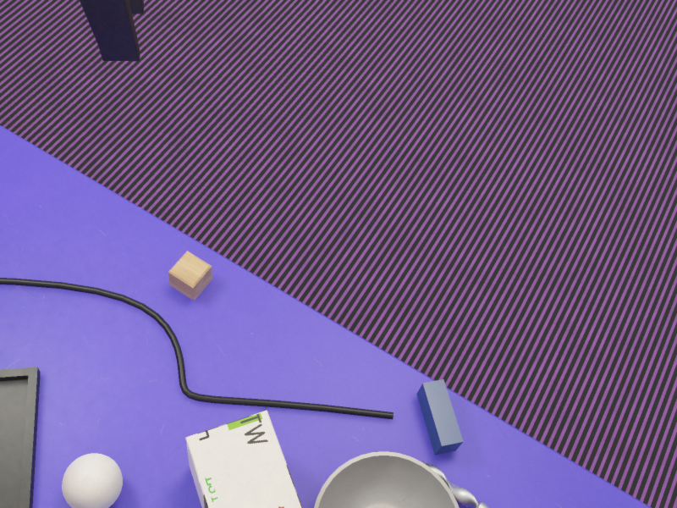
Input: What's the depth to the point at (567, 239)?
Output: 1916 millimeters
Input: How much distance separates the camera from the point at (302, 467)?
Output: 631 millimeters
Input: How far from the camera would you say the block near (439, 416) is?
Output: 641 millimeters
Input: Straight-line distance, the cube near (190, 275) to the block near (439, 416)?
Output: 239 millimeters
